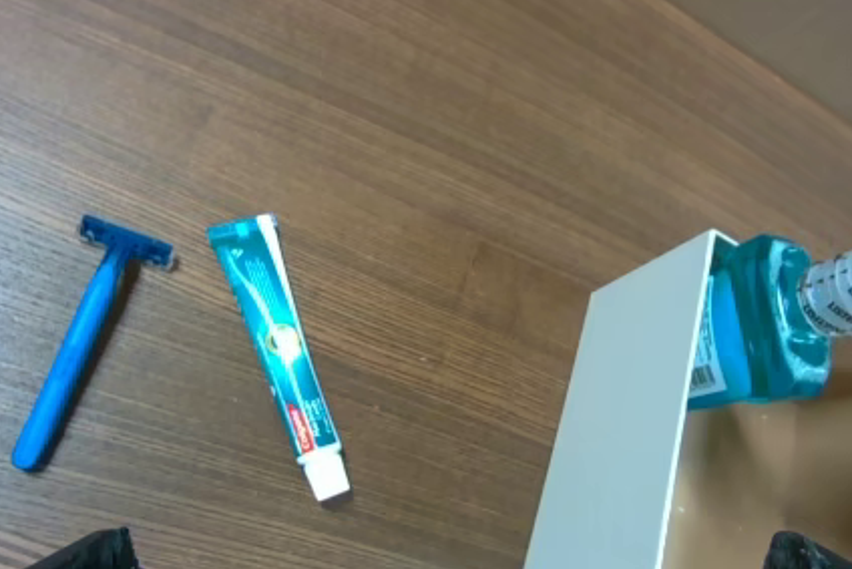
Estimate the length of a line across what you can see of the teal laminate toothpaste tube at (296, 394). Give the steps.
Physical size ≈ 14.3 cm
Opposite edges: (238, 219), (331, 497)
Size in the image = sqrt((331 - 238)^2 + (497 - 219)^2) = 293 px
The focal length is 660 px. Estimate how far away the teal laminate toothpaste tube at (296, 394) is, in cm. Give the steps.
Distance from the camera = focal length * physical size / size in the image = 660 * 14.3 / 293 = 32.2 cm
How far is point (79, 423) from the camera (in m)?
0.280
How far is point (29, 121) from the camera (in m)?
0.304
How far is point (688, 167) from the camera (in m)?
0.480
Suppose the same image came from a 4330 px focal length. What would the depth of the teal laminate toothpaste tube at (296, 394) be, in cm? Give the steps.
Distance from the camera = focal length * physical size / size in the image = 4330 * 14.3 / 293 = 211.3 cm
